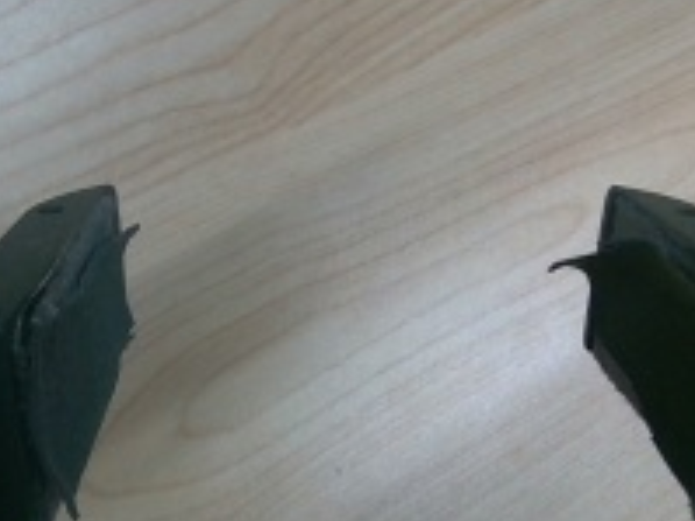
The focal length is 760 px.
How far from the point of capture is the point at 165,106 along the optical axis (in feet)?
0.512

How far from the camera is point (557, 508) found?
0.561ft

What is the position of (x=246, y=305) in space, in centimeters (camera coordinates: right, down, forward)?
(-2.1, 0.9, 15.7)

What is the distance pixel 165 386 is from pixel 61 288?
71 mm

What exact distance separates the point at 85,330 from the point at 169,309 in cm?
6.2

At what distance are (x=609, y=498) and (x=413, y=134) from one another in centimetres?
9.3

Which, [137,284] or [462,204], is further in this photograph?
[462,204]

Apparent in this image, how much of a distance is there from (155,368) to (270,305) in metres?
0.027

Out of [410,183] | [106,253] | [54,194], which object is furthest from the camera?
[410,183]

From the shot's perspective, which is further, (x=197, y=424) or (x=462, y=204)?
(x=462, y=204)

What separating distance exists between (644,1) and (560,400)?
10.1cm

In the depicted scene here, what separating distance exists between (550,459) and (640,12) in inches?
4.38

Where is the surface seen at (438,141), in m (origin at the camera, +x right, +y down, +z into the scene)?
(0.020, -0.027, 0.172)

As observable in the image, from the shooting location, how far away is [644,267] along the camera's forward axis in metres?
0.098

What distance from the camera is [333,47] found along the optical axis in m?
0.168

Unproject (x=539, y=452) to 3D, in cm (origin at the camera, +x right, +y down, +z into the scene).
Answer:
(4.2, 4.3, 17.1)

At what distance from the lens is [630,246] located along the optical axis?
0.102 meters

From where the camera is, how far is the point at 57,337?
0.081 m

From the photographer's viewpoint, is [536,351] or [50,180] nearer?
[50,180]

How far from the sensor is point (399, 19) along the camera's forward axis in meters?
0.173

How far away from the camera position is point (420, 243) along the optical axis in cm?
16.9

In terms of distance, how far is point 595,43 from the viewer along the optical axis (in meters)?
0.187

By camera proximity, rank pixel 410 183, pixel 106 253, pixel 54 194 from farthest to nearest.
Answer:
1. pixel 410 183
2. pixel 54 194
3. pixel 106 253
